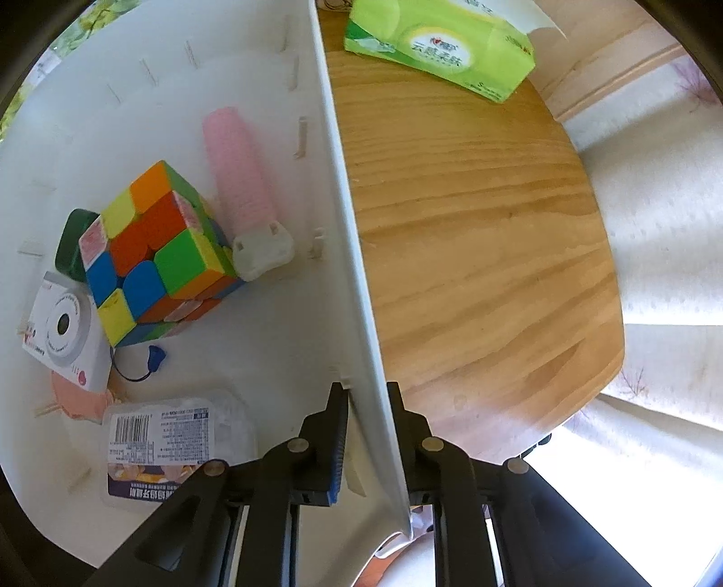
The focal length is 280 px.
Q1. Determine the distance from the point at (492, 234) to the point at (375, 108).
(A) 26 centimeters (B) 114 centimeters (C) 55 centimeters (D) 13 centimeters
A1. (D)

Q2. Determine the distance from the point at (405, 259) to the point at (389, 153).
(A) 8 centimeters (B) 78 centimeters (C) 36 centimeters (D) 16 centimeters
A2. (A)

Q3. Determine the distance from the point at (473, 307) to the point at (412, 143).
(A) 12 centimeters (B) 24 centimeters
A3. (A)

